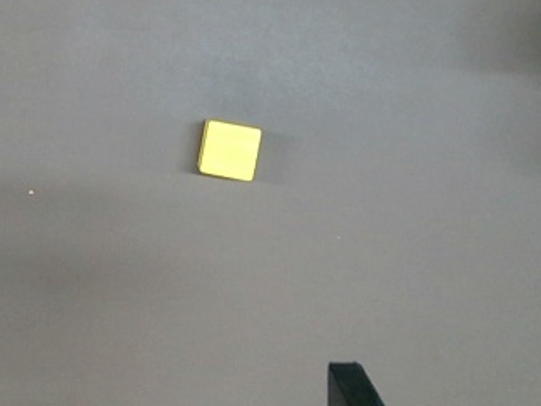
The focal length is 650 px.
Query: Checking: how far is the spot at column 398, row 49 from the spot at column 389, row 221? (Unit: millimeters) Answer in a sentence.
Result: The estimated distance from the spot at column 389, row 221 to the spot at column 398, row 49 is 173 mm.
Query: Checking: how far is the spot at column 35, row 174 from the spot at column 111, row 40? (Unit: millimeters) Answer in a sentence.
Result: The estimated distance from the spot at column 111, row 40 to the spot at column 35, row 174 is 152 mm.
Query: Checking: how far is the spot at column 351, row 201 from the spot at column 414, row 7? (Unit: millimeters) Answer in a sentence.
Result: The estimated distance from the spot at column 414, row 7 to the spot at column 351, row 201 is 203 mm.
Query: What's the range from the camera to the spot at column 398, row 49? (Unit: millimeters) Answer in a sentence.
Result: The camera's distance to the spot at column 398, row 49 comes out to 654 mm.
